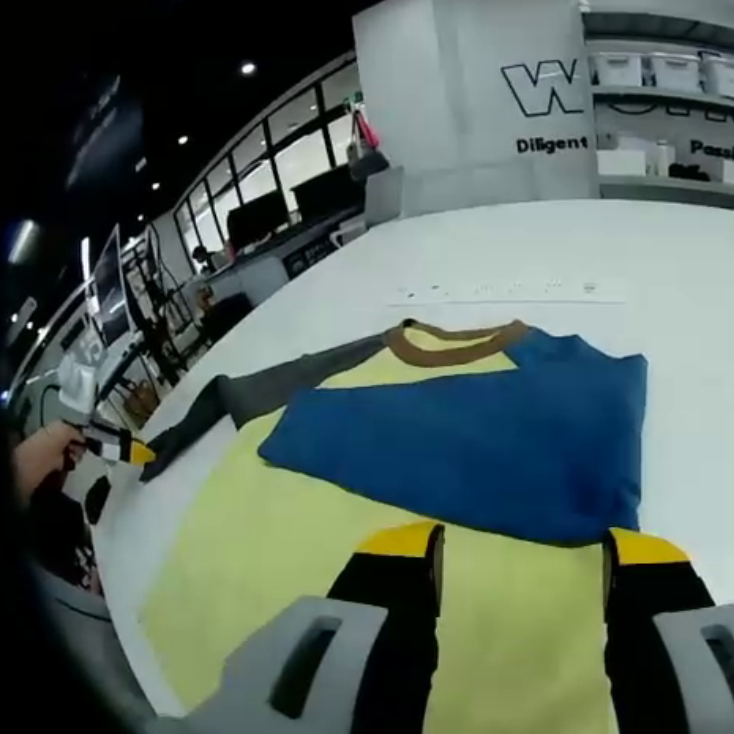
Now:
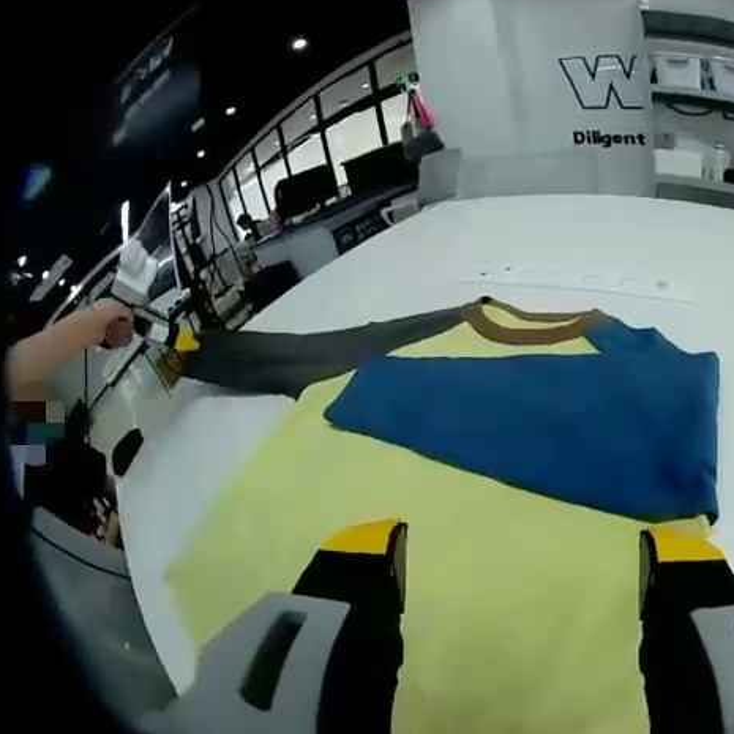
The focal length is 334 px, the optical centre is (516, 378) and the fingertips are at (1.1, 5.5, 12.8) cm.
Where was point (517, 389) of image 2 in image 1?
[435, 413]
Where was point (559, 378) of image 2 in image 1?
[476, 397]
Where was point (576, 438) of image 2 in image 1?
[488, 461]
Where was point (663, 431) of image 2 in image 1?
[582, 445]
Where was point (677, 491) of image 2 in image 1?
[594, 511]
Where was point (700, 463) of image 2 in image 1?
[619, 479]
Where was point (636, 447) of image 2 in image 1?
[553, 466]
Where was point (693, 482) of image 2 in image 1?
[612, 500]
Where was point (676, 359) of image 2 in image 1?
[599, 365]
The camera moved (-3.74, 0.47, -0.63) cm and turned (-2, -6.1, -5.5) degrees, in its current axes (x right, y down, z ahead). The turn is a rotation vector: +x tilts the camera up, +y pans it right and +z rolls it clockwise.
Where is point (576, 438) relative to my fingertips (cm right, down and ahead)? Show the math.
In image 1: (488, 461)
Lens distortion: small
Corrected for the turn = (488, 461) rotated by (2, 6.1, 5.5) degrees = (516, 447)
Parallax in x = 516 - 576 = -60 px
Pixels from centre = 516 - 516 = 0 px
Depth = (focal length * move right - pixels from centre * move ahead) / parallax = (334 * (-3.74) - 0 * (-0.63)) / (-60) = (-1249.16 - 0) / (-60) = -1249.16 / (-60) = 20.8 cm
Right of the camera ≈ 3.9 cm
Down from the camera ≈ 3.8 cm
From the fingertips = (right, down, depth) - fingertips = (3.9, 3.8, 20.8) - (1.1, 5.5, 12.8) = (2.8, -1.7, 8.0) cm
Is that point where the fingertips would close? no
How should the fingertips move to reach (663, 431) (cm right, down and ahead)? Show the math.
In image 1: (582, 445)
Lens distortion: too large to triangulate
Depth ≈ 19.1 cm
Right of the camera ≈ 9.2 cm
Down from the camera ≈ 3.3 cm
From the fingertips = (right, down, depth) - fingertips = (9.2, 3.3, 19.1) - (1.1, 5.5, 12.8) = (8.1, -2.2, 6.3) cm
Is that point where the fingertips would close? no
